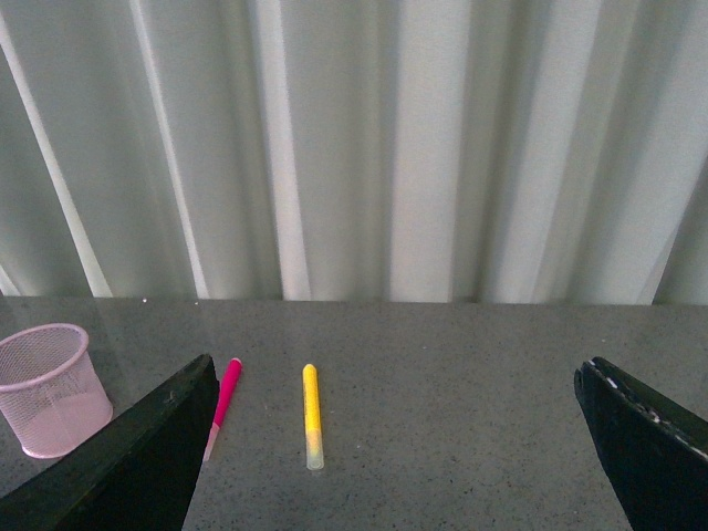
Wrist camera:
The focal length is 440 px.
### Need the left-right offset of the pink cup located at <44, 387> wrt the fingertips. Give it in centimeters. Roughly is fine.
left 28

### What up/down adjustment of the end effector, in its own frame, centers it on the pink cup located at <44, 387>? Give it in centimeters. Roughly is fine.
down 21

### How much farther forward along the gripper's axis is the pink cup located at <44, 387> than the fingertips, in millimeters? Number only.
198

